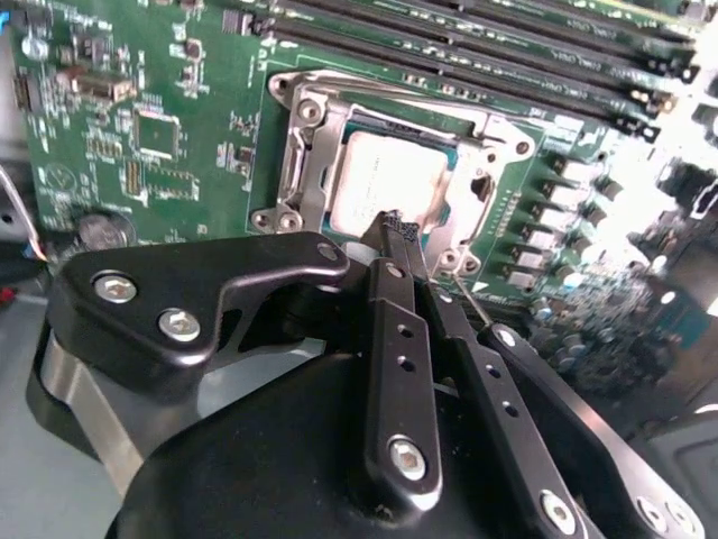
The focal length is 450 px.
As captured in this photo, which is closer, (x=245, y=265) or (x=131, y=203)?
(x=245, y=265)

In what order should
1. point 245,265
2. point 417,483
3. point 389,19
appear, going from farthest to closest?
point 389,19 → point 245,265 → point 417,483

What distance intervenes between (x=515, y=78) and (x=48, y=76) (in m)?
0.170

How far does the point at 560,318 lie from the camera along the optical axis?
0.217 meters

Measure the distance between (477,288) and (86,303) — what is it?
0.564ft

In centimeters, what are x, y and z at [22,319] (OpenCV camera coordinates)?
(-15.2, 2.4, 19.9)

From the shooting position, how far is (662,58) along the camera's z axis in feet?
0.488

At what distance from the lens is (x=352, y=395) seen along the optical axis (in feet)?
0.259

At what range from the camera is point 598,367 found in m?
0.235

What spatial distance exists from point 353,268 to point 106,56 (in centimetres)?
12.1

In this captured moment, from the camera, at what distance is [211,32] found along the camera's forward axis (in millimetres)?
153

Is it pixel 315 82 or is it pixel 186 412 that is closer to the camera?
pixel 186 412

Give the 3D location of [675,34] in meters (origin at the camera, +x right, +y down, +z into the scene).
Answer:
(0.103, -0.076, 0.143)

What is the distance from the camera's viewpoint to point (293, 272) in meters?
0.100

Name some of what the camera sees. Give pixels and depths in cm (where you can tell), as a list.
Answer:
- thin metal lever rod (470, 301)
- silver cpu cover (496, 145): 16.7 cm

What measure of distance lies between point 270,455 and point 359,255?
7.5 centimetres

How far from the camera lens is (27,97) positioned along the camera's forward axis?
0.161m

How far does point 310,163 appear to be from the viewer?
17.1 cm
